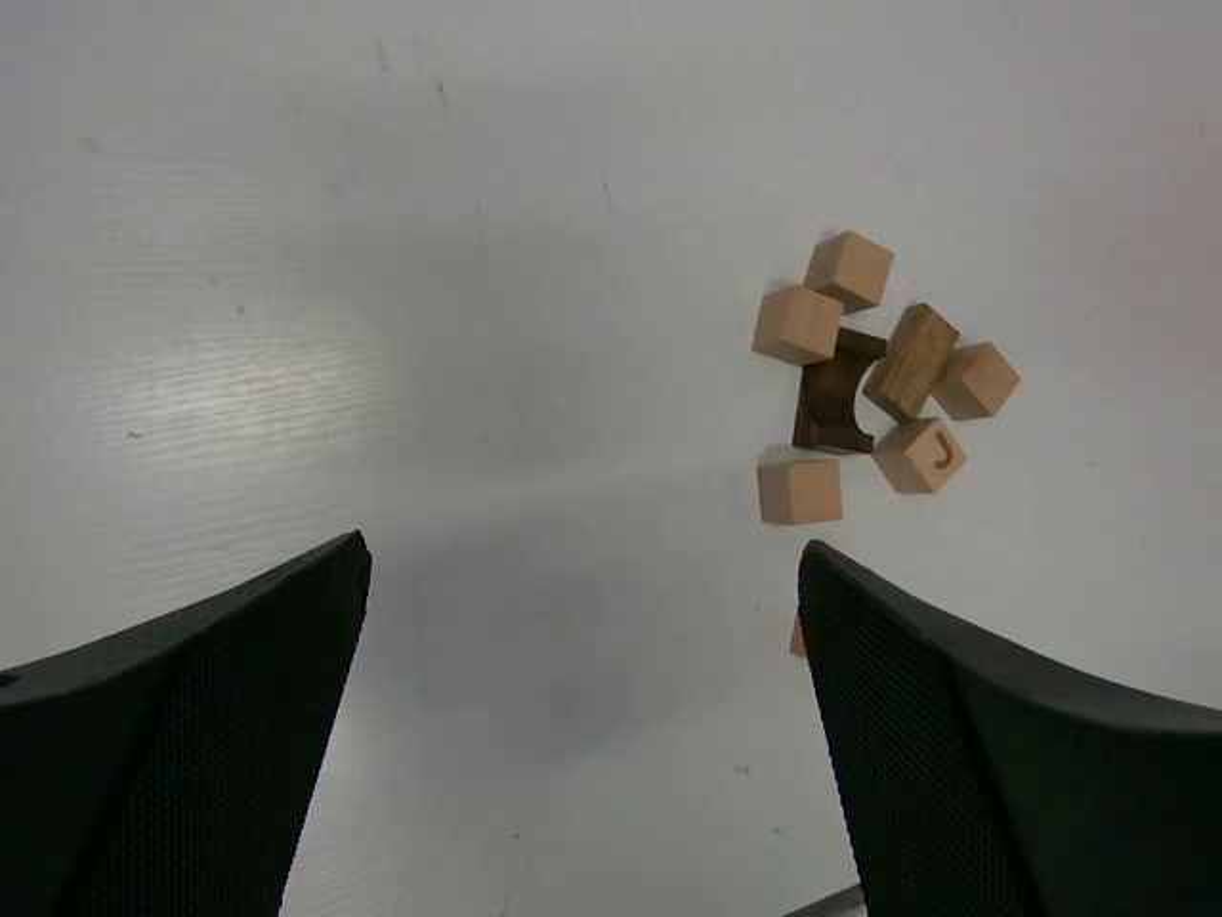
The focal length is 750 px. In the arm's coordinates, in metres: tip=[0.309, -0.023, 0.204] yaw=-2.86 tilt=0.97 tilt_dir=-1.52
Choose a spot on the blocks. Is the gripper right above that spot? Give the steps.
Blocks: pixel (875, 384)
Spot straight below the gripper: (459, 521)
Error right in the picture ~ 0.219 m
Error up in the picture ~ 0.075 m
Picture right, in the arm's axes = (cos(yaw), sin(yaw)) = (cos(-2.86), sin(-2.86)) = (-0.961, -0.278)
Picture up, in the arm's axes = (-sin(yaw), cos(yaw)) = (0.278, -0.961)
Move = error right * picture right + error up * picture up = 0.219 * (-0.961, -0.278) + 0.075 * (0.278, -0.961) = (-0.190, -0.133) m
Goal = tip + move = (0.309, -0.023) + (-0.190, -0.133) = (0.119, -0.156) m
Length of the move = sqrt((-0.190)**2 + (-0.133)**2) = 0.232 m
Lined up (within 0.02 m)? 0.232 >= 0.02, so no
